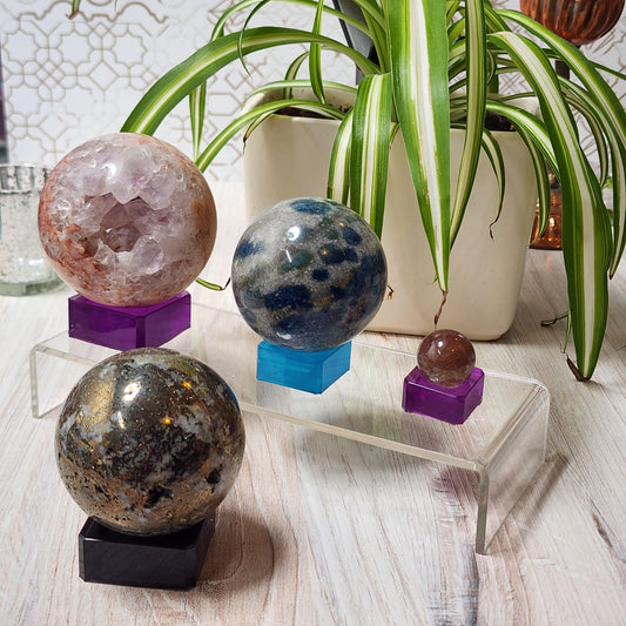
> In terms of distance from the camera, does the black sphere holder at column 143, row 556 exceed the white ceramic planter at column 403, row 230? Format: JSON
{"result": false}
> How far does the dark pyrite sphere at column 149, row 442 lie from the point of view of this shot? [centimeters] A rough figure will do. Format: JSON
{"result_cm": 49}
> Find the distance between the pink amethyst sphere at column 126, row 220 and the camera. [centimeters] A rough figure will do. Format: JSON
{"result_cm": 58}
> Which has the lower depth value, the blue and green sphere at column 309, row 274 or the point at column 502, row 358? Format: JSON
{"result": "blue and green sphere at column 309, row 274"}
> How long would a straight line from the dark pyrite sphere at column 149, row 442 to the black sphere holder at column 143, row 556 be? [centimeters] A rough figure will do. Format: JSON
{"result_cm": 5}
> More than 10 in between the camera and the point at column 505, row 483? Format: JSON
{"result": true}
